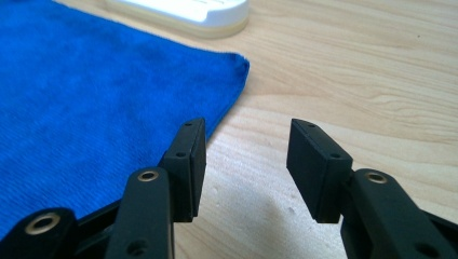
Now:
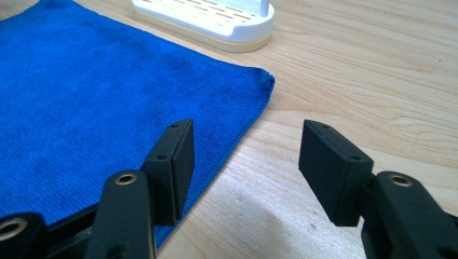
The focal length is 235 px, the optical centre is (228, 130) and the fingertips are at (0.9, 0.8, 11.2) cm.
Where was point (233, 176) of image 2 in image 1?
[210, 164]
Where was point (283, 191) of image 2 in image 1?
[261, 177]
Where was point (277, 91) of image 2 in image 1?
[254, 75]
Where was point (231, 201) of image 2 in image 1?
[207, 190]
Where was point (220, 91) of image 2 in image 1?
[196, 79]
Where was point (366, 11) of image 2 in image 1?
out of view
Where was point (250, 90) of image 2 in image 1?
[226, 76]
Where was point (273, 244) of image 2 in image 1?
[251, 230]
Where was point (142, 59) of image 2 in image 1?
[113, 51]
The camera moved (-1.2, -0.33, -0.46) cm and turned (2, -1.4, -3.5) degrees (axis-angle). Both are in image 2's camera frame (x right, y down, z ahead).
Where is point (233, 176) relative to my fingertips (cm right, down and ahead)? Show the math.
In image 1: (210, 164)
Lens distortion: small
Without the rotation = (210, 164) rotated by (-2, 1.4, 3.5) degrees = (213, 171)
Disparity in x = 213 - 233 = -20 px
Pixels from centre = 213 - 228 = -15 px
Depth = (focal length * move right - pixels from centre * move ahead) / disparity = (235 * (-1.2) - (-15) * (-0.46)) / (-20) = (-282 - 6.9) / (-20) = -288.9 / (-20) = 14.4 cm
Right of the camera = (x - centre x) * depth / focal length = (233 - 228) * 14.4 / 235 = 0.3 cm
Down from the camera = (y - centre y) * depth / focal length = (176 - 130) * 14.4 / 235 = 2.8 cm
From the fingertips = (right, down, depth) - fingertips = (0.3, 2.8, 14.4) - (0.9, 0.8, 11.2) = (-0.6, 2.0, 3.2) cm
Between the fingers? no
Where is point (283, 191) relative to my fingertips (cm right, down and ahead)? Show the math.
In image 1: (261, 177)
Lens distortion: small
Without the rotation = (261, 177) rotated by (-2, 1.4, 3.5) degrees = (264, 188)
Disparity in x = 264 - 283 = -19 px
Pixels from centre = 264 - 228 = 36 px
Depth = (focal length * move right - pixels from centre * move ahead) / disparity = (235 * (-1.2) - 36 * (-0.46)) / (-19) = (-282 - (-16.56)) / (-19) = -265.44 / (-19) = 14.0 cm
Right of the camera = (x - centre x) * depth / focal length = (283 - 228) * 14.0 / 235 = 3.3 cm
Down from the camera = (y - centre y) * depth / focal length = (191 - 130) * 14.0 / 235 = 3.6 cm
From the fingertips = (right, down, depth) - fingertips = (3.3, 3.6, 14.0) - (0.9, 0.8, 11.2) = (2.4, 2.8, 2.8) cm
Between the fingers? no
